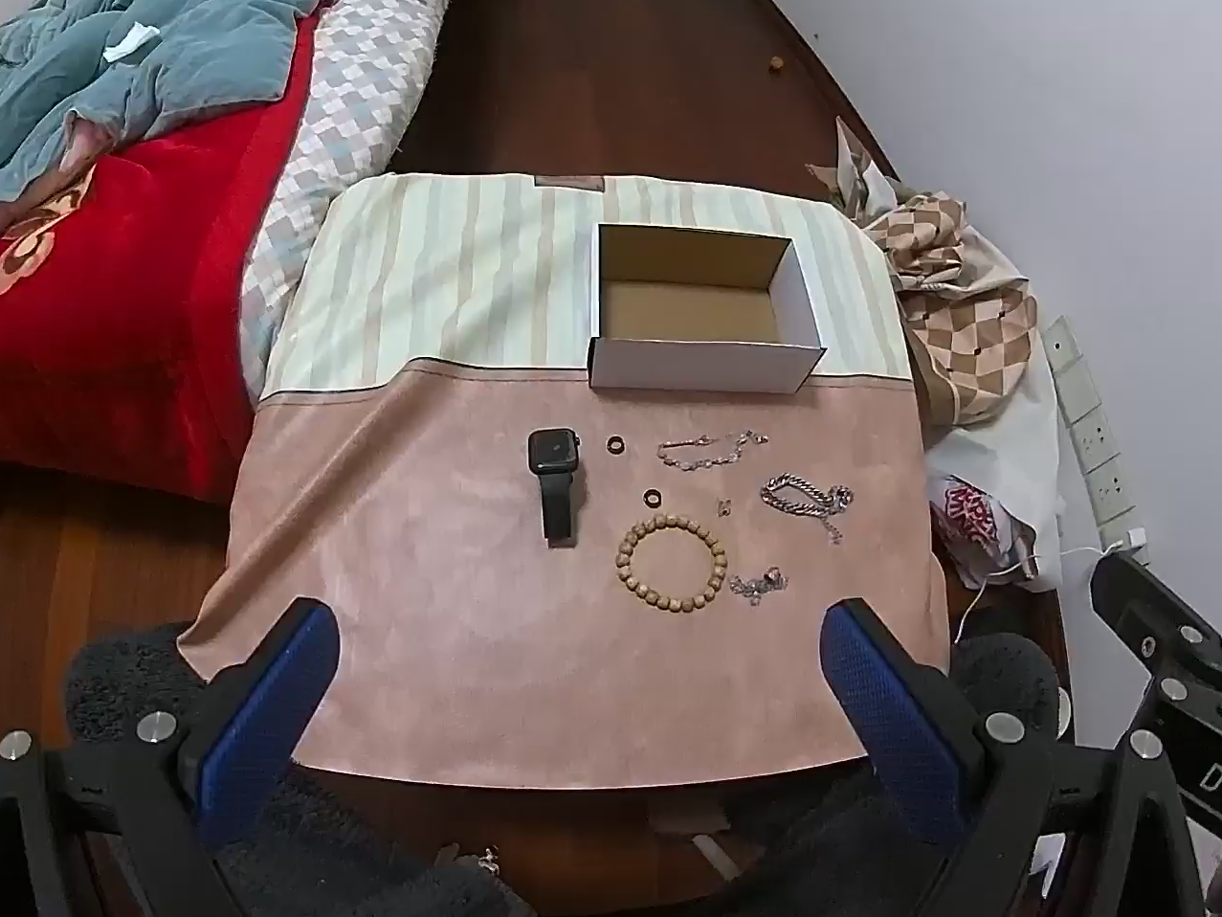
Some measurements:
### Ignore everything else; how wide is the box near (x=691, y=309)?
The physical width of the box near (x=691, y=309) comes out to 193 mm.

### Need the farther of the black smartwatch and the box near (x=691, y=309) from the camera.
Of the black smartwatch and the box near (x=691, y=309), the one farther from the camera is the box.

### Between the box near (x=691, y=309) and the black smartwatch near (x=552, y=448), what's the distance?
Going straight from the box near (x=691, y=309) to the black smartwatch near (x=552, y=448) covers 205 mm.

